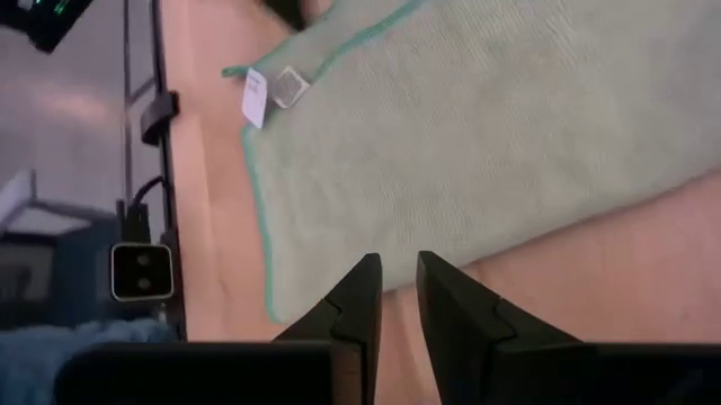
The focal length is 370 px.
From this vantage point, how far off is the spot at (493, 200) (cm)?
17.3 cm
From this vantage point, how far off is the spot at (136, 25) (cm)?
40.9 cm
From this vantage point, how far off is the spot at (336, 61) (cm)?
24.1 cm
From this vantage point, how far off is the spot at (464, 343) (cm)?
6.9 cm
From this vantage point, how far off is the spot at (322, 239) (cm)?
22.4 cm
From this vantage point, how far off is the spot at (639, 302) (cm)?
13.9 cm
